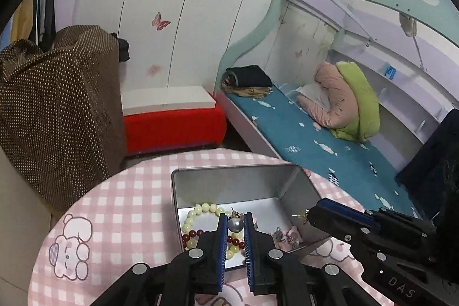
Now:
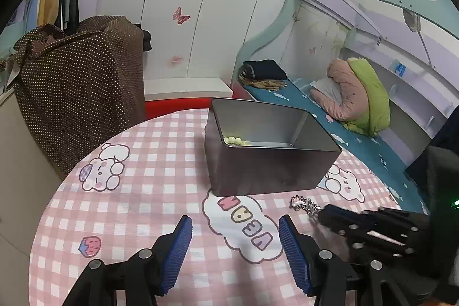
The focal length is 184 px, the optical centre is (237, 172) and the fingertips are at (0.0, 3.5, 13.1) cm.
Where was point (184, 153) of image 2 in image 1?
[151, 230]
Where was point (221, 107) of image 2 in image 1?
[186, 181]
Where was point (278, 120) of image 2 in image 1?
[263, 178]
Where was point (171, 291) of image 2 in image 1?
out of view
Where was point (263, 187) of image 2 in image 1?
[243, 271]
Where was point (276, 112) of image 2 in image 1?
[260, 172]
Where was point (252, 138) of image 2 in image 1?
[230, 200]
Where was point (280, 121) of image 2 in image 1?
[265, 178]
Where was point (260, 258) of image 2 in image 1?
out of view
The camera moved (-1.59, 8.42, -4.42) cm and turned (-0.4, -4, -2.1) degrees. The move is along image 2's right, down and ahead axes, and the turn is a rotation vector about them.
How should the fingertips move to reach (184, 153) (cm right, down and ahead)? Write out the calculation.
In image 1: (151, 230)
Lens distortion: too large to triangulate
Depth by eye: about 23.1 cm
Right of the camera: about -6.8 cm
Down from the camera: about -2.5 cm
From the fingertips = (right, down, depth) - fingertips = (-6.8, -2.5, 23.1) - (0.0, 3.5, 13.1) = (-6.8, -6.0, 10.0) cm
If I closed now, would that point be between the fingertips? no
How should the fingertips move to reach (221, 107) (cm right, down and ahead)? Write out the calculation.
In image 1: (186, 181)
Lens distortion: small
With the camera's turn undone = (186, 181) rotated by (0.4, 4, 2.1) degrees = (199, 178)
Shift in y = 178 - 107 = 71 px
Pixels from centre = 178 - 172 = 6 px
Depth = (focal length * move down - pixels from centre * move ahead) / shift = (184 * 8.42 - 6 * (-4.42)) / 71 = (1549.28 - (-26.52)) / 71 = 1575.8 / 71 = 22.2 cm
Right of the camera: about -1.9 cm
Down from the camera: about -8.2 cm
From the fingertips = (right, down, depth) - fingertips = (-1.9, -8.2, 22.2) - (0.0, 3.5, 13.1) = (-1.9, -11.7, 9.1) cm
If I closed now, would that point be between the fingertips? no
